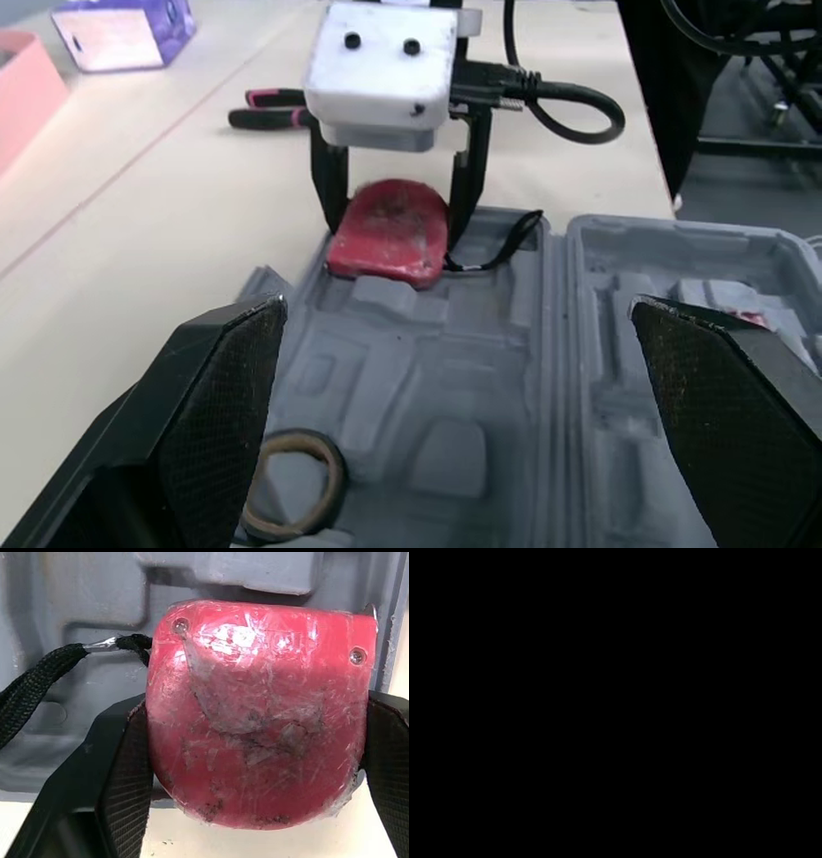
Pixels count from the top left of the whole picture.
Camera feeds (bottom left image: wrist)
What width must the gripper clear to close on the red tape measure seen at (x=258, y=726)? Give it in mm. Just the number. 54
